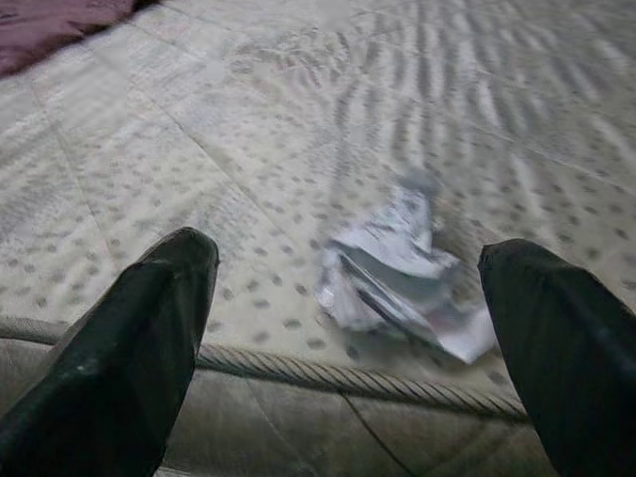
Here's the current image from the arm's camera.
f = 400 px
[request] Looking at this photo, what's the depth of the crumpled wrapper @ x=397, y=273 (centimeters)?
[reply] 17.3
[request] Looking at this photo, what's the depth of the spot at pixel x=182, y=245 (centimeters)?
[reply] 8.7
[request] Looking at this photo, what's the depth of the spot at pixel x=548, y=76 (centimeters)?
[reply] 40.0
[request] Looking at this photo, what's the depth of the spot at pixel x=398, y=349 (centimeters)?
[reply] 18.5
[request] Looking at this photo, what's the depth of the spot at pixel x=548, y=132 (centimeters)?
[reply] 32.0
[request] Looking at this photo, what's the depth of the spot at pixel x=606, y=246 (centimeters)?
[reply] 22.4
